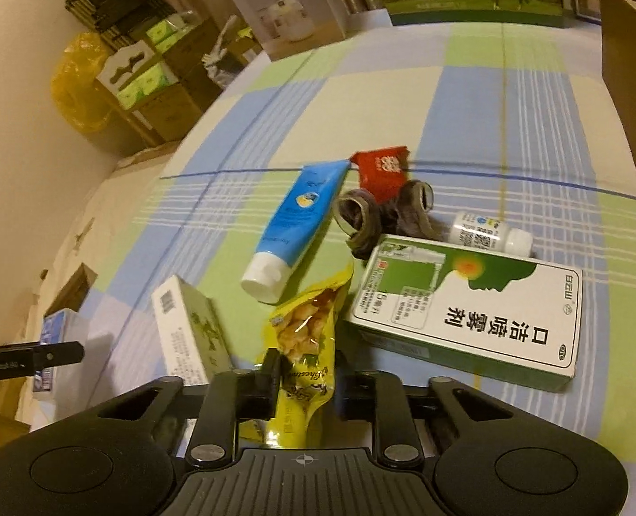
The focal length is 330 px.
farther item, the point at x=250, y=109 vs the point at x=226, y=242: the point at x=250, y=109
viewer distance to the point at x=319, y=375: 4.7 inches
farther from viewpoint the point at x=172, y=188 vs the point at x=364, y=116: the point at x=172, y=188
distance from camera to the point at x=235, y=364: 8.1 inches
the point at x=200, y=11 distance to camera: 52.2 inches
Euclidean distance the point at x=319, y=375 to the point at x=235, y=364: 4.1 inches
